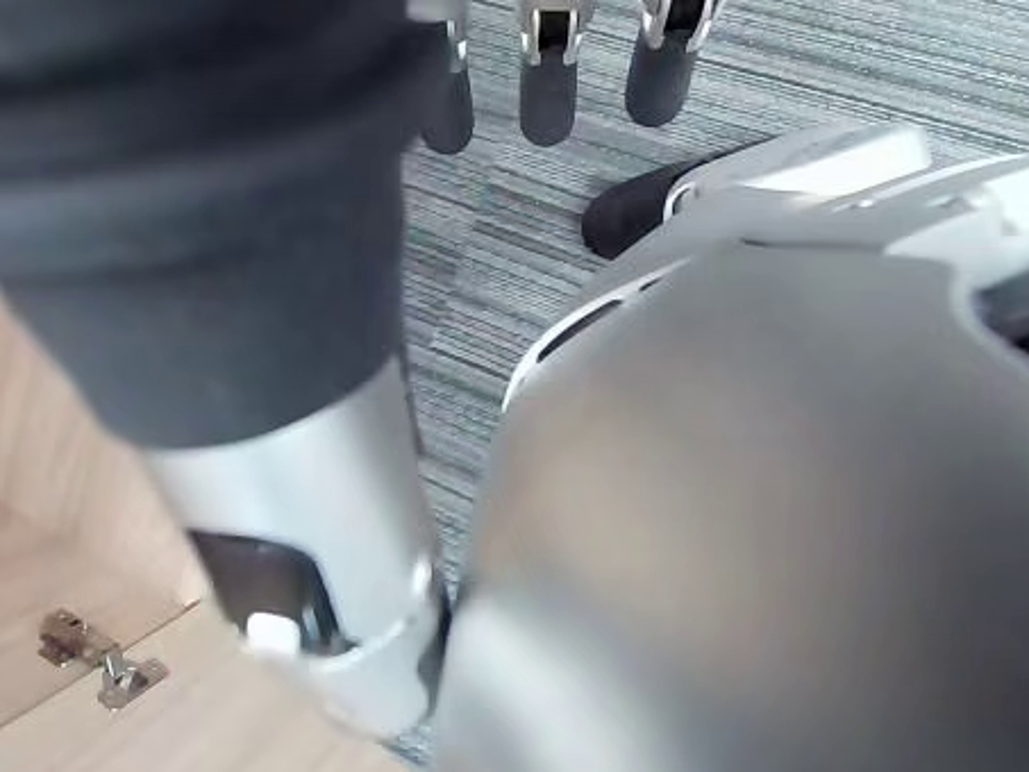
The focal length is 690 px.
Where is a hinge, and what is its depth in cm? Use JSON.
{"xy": [69, 641], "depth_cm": 53.8}
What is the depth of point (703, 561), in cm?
7.9
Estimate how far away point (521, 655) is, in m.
0.078
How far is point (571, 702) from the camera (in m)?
0.073
